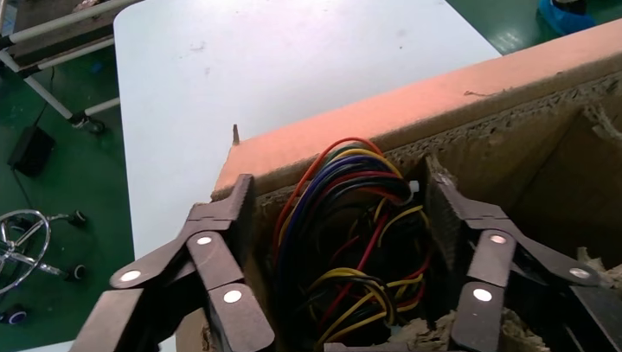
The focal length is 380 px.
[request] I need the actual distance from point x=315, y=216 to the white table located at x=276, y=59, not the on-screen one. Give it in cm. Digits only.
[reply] 52.4
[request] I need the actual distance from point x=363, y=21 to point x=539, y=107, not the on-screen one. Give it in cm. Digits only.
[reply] 52.8
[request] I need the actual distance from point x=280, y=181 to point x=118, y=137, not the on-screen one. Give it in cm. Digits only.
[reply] 174.9
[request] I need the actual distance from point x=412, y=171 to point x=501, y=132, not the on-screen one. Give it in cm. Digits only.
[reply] 5.0
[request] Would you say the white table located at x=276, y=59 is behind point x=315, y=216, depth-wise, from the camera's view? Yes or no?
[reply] yes
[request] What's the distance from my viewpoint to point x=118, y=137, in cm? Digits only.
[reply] 170.3
